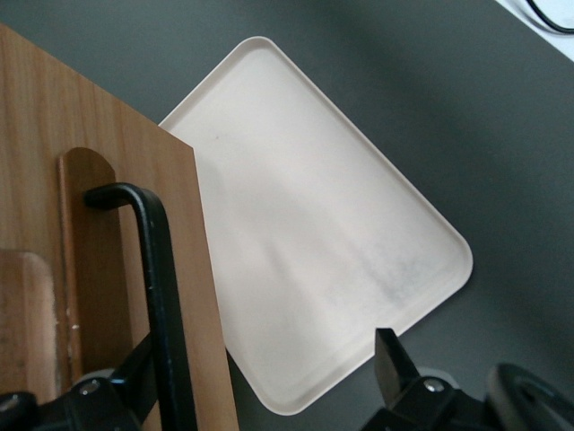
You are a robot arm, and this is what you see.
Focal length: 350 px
In this picture, how far from the camera is the cream tray at pixel (305,233), in inches? 15.3
I'd like to know the distance between the surface at (223,262) and the cream tray at pixel (305,233). (Unit: inches) 4.2
Tell me the distance from the viewpoint to the handle at pixel (162,286). (Unit: inches) 5.0
